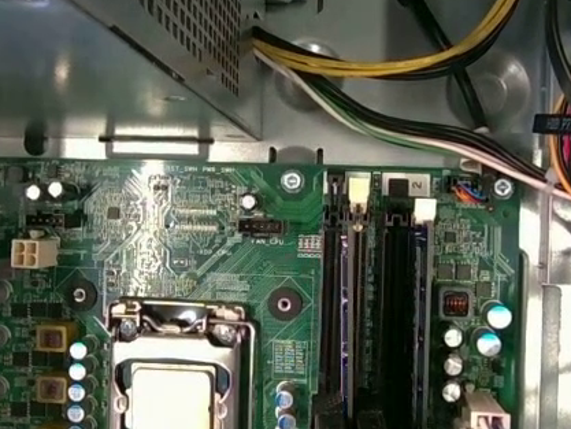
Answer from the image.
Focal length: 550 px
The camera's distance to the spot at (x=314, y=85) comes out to 18.1 centimeters.
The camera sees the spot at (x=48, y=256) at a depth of 19.9 centimeters.
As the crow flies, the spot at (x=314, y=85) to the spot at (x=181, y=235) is 7.0 centimeters.
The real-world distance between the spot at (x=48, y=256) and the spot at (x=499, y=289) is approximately 15.8 centimeters.
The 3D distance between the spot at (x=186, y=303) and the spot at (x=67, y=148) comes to 7.3 centimeters.
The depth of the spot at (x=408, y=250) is 17.7 centimeters.
